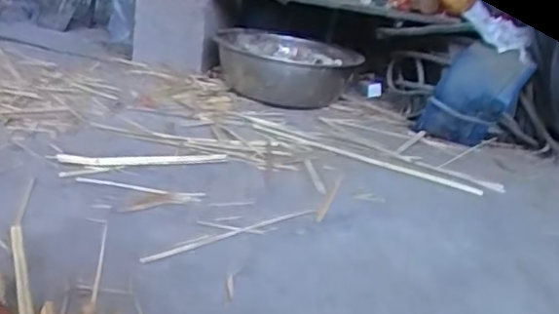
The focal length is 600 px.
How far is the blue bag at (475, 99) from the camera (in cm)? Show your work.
Edges: (511, 50), (455, 142)
Real size ≈ 22.4 cm
Size in pixels = √((511 - 455)² + (142 - 50)²) = 108 px
Distance from the camera = focal length · real size / size in pixels = 600 · 22.4 / 108 = 124.4 cm
